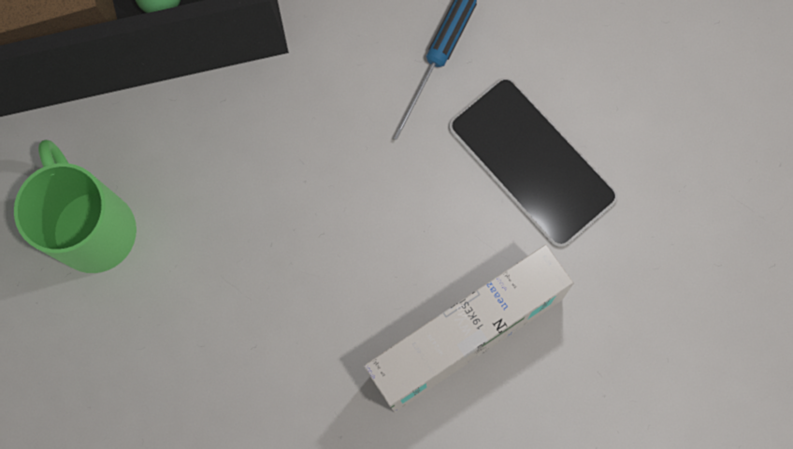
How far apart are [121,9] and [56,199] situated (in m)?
0.194

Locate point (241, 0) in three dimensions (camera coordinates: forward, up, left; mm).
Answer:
(940, 184, 127)

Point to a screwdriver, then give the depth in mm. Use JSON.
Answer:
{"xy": [444, 43], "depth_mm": 1032}

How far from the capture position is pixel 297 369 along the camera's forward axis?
994 mm

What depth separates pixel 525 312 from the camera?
0.904 metres

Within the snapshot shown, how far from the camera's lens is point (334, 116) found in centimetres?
104.2

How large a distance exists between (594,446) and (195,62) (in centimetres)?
48.6

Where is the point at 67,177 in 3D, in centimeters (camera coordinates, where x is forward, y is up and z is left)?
(97.3, 4.0, 27.9)

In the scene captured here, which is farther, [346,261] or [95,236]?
[346,261]

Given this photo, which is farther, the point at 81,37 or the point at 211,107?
the point at 211,107

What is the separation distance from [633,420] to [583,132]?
0.844 feet

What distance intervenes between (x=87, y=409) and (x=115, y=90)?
0.950 feet

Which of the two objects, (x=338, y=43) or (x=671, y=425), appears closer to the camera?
(x=671, y=425)

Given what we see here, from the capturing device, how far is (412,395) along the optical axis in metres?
0.929

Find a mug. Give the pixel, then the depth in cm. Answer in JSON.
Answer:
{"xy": [73, 214], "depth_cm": 102.8}

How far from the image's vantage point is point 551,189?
101.1cm

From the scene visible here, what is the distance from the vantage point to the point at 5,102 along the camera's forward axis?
3.359ft

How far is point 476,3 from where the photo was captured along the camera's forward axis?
1.048m

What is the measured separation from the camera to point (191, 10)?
940mm
